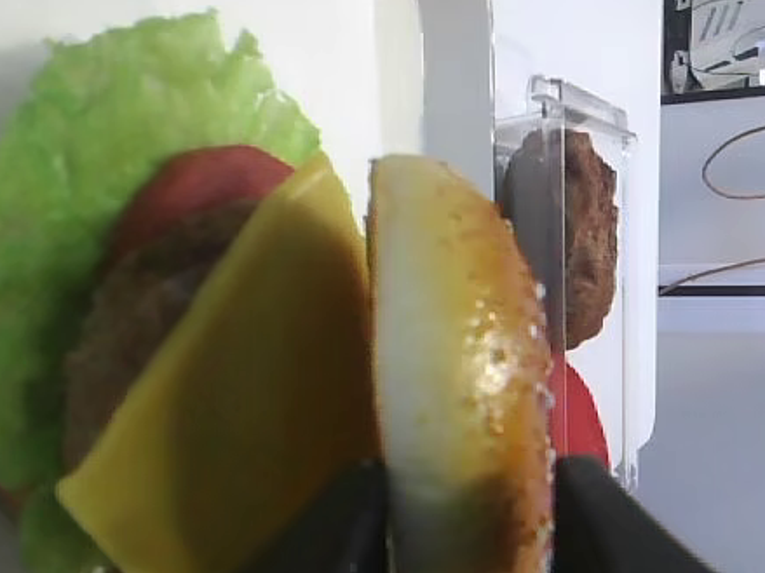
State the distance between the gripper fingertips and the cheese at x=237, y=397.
about 44 mm

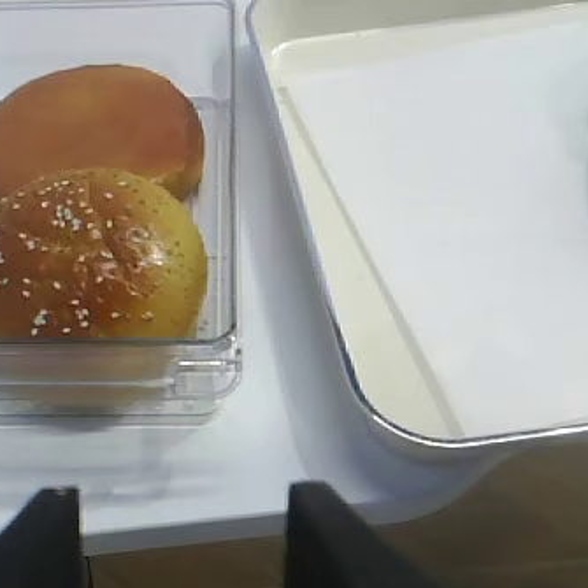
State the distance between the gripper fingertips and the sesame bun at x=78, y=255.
about 187 mm

